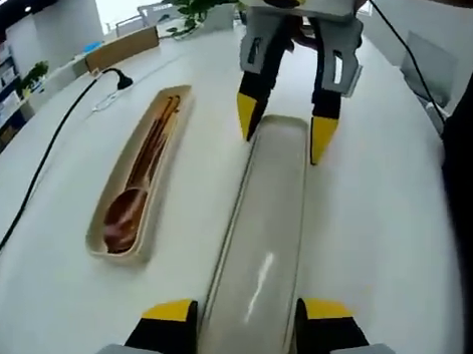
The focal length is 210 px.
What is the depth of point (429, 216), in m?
0.152
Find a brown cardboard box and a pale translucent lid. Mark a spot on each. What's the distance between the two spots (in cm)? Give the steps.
Brown cardboard box: at (143, 40), depth ≈ 53.8 cm
Pale translucent lid: at (247, 324), depth ≈ 10.6 cm
Difference in the image plane ≈ 79.2 cm
Depth difference = 53.8 − 10.6 = 43.2 cm
Distance = √(difference in the image plane² + depth difference²) = √(79.2² + 43.2²) = 90.2 cm
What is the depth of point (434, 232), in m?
0.143
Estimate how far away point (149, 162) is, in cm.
18.3
